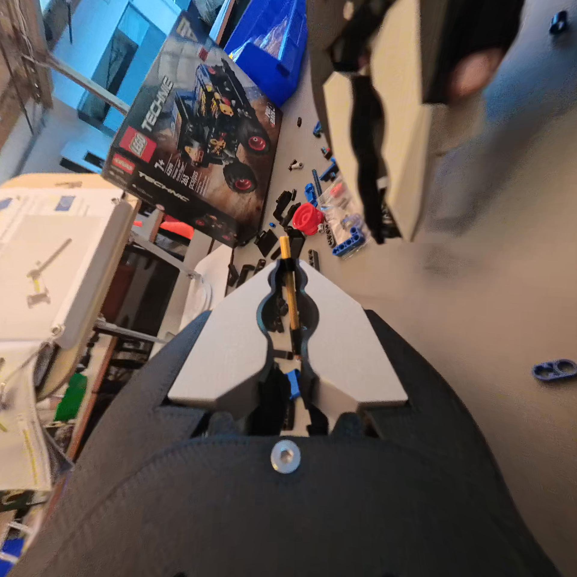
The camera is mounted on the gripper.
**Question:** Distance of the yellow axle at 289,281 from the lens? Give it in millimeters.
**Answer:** About 137 millimeters from the camera.

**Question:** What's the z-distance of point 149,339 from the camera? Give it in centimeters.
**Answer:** Looks like 38.3 centimeters.

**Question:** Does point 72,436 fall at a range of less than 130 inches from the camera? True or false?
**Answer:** True.

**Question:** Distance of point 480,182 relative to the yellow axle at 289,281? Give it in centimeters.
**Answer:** That's roughly 14.7 centimeters.

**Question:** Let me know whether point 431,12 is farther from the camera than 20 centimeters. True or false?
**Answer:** False.

